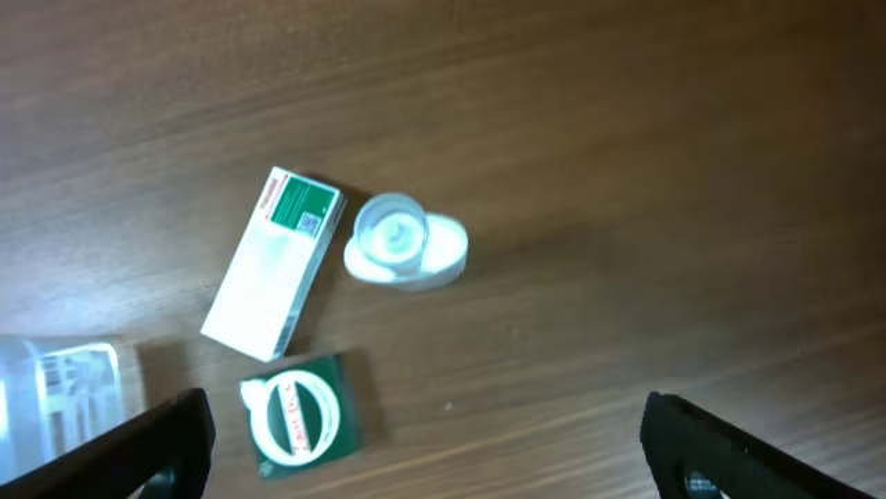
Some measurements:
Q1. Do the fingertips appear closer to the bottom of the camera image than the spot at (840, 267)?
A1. yes

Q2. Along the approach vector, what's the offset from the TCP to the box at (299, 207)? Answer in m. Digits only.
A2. 0.208

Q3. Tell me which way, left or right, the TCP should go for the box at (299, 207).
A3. left

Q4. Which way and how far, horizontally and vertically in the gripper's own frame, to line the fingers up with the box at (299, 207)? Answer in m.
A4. left: 0.093; down: 0.027

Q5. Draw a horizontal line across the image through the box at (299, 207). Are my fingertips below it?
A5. yes

